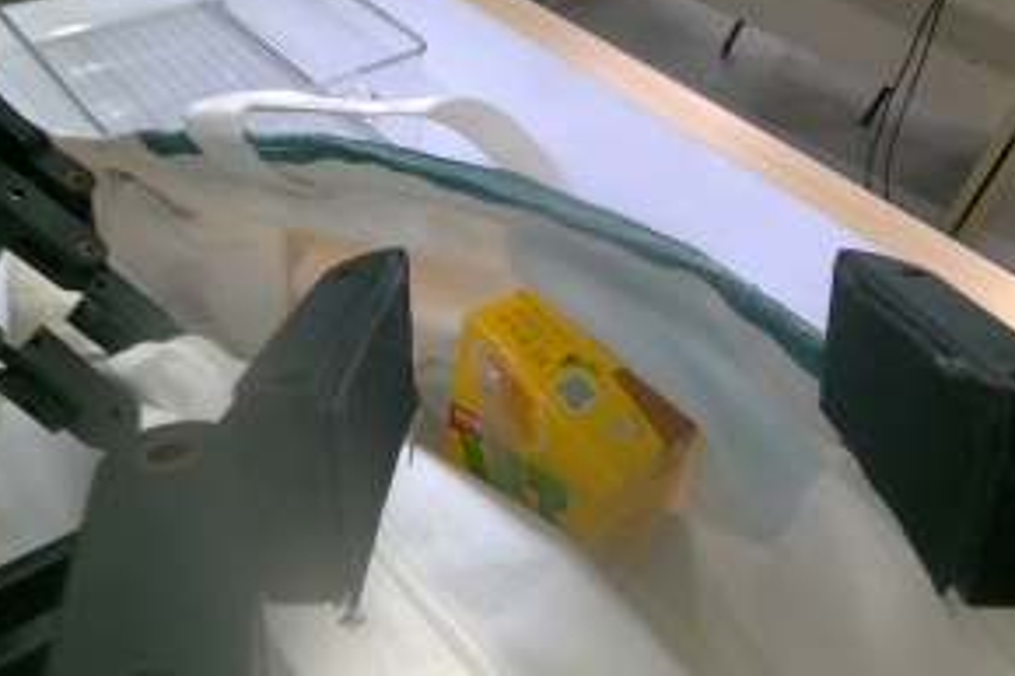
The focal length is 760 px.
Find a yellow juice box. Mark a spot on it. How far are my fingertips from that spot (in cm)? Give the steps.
Where the fingertips would meet: at (611, 313), depth ≈ 11.2 cm
Yellow juice box: at (565, 432), depth ≈ 19.1 cm
Forward = object depth − fingertip depth = 19.1 − 11.2 = 7.9 cm
Right of the fingertips ≈ -0.5 cm
Down from the fingertips ≈ 3.6 cm
Total distance = √(forward² + right² + down²) = √(7.9² + (-0.5)² + 3.6²) = 8.7 cm
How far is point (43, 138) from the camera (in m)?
0.216
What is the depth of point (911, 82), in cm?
152.4
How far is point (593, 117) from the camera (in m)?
0.498
